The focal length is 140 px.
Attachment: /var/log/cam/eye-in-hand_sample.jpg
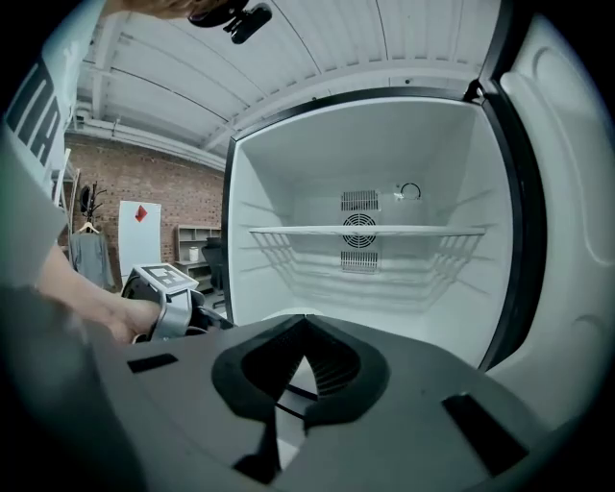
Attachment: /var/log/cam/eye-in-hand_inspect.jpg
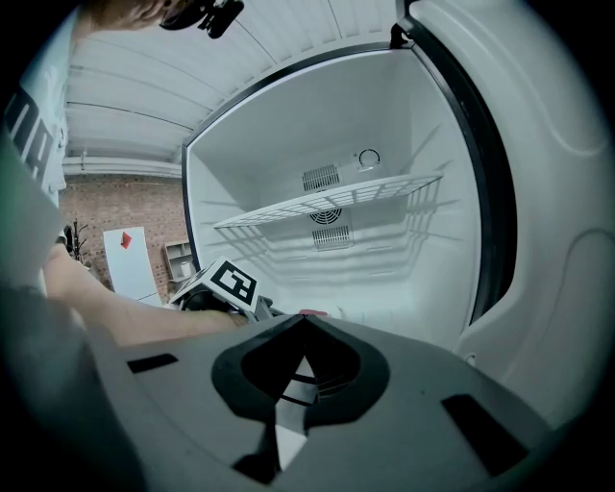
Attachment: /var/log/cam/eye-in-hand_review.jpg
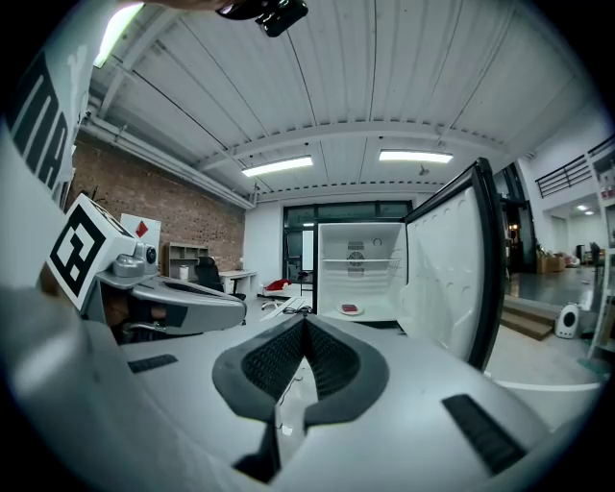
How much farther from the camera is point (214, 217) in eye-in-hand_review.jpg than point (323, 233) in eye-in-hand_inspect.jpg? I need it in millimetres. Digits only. 2720
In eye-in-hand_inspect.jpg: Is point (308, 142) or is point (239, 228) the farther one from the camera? point (239, 228)
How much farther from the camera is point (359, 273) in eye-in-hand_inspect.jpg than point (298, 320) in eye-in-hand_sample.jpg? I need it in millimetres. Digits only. 244
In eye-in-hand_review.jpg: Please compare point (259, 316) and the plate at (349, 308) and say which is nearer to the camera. plate at (349, 308)
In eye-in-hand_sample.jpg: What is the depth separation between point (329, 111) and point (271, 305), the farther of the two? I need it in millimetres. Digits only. 168
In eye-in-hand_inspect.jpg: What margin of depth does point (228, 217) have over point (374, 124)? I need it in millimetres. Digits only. 80
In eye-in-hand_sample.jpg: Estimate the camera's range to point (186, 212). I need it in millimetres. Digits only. 2166
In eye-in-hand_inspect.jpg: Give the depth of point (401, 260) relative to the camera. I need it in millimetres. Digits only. 297
